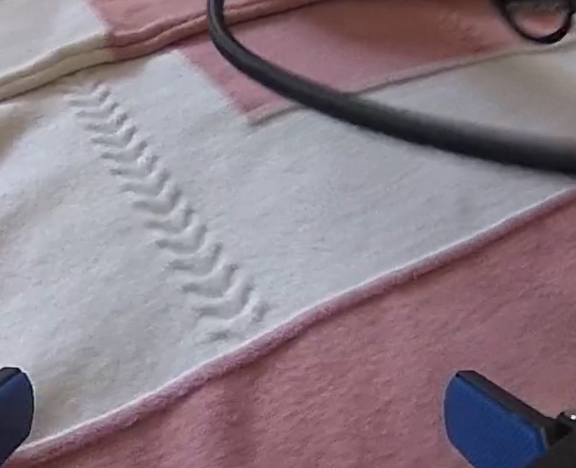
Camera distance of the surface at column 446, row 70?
~12.9in

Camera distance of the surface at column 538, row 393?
~7.5in

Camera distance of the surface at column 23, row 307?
~7.3in

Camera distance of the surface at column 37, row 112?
~10.2in

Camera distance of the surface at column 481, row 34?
~14.4in

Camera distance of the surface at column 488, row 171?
~10.6in

